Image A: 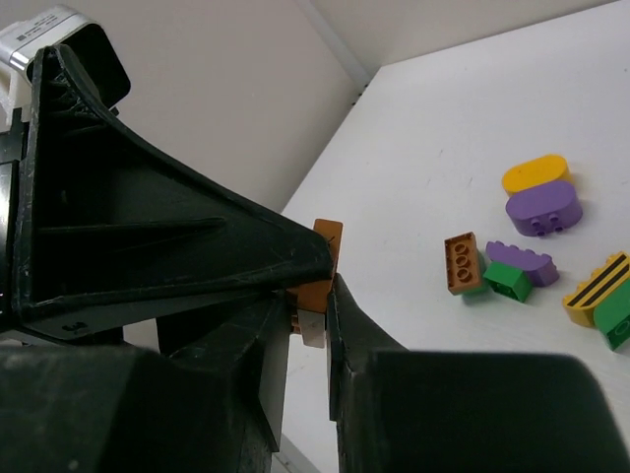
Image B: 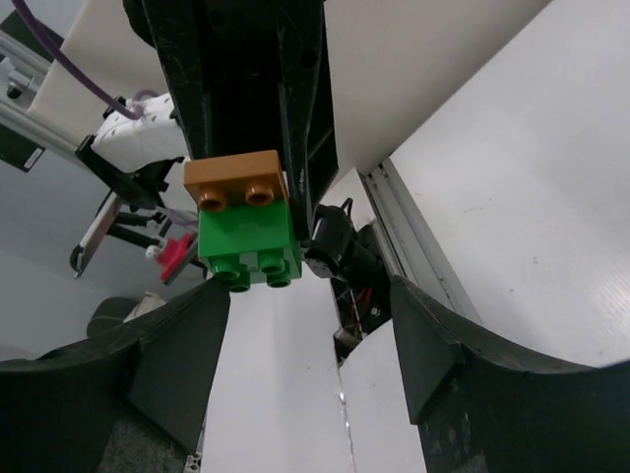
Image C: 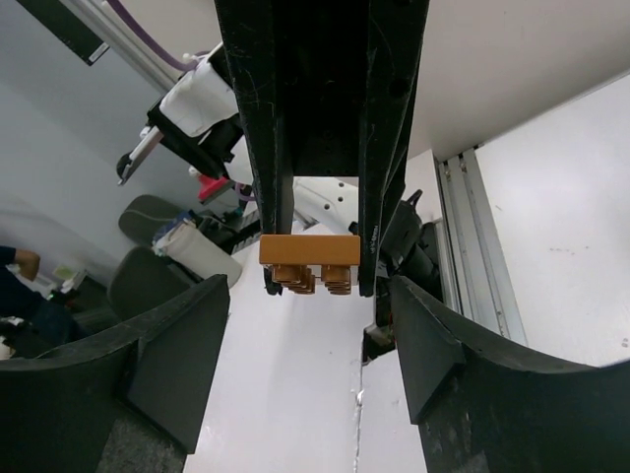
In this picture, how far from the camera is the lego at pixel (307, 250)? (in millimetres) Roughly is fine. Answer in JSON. {"result_mm": 119}
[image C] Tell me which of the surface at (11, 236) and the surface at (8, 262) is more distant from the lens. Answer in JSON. {"result": "surface at (11, 236)"}
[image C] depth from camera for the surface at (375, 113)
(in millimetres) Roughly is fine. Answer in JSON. {"result_mm": 149}
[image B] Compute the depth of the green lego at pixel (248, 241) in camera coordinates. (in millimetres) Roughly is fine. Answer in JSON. {"result_mm": 129}
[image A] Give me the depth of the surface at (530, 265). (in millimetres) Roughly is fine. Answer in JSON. {"result_mm": 344}
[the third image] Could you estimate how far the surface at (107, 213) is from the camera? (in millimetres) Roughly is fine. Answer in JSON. {"result_mm": 2602}
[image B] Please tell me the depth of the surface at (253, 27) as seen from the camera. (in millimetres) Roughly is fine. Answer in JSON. {"result_mm": 186}
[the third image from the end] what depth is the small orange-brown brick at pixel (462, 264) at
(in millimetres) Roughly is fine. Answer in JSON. {"result_mm": 391}
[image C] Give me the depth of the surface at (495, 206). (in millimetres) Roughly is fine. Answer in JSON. {"result_mm": 561}
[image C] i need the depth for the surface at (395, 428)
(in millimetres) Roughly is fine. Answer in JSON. {"result_mm": 449}
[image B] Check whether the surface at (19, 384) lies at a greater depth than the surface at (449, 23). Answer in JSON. {"result": false}
